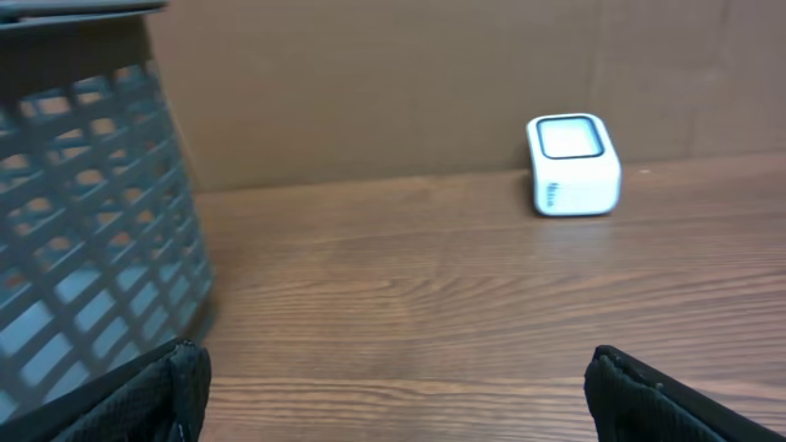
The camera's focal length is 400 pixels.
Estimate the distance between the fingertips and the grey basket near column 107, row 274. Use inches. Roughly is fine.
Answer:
Close to 9 in.
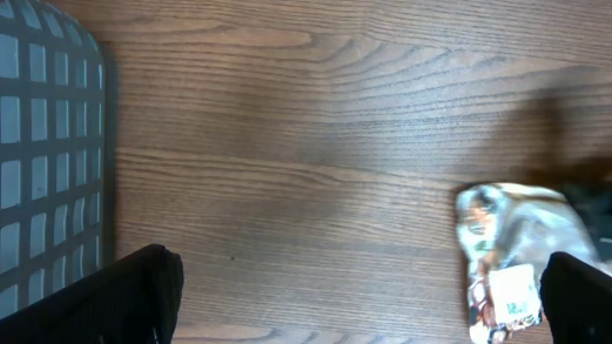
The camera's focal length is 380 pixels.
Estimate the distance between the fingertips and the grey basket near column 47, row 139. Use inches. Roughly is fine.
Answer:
Close to 10 in.
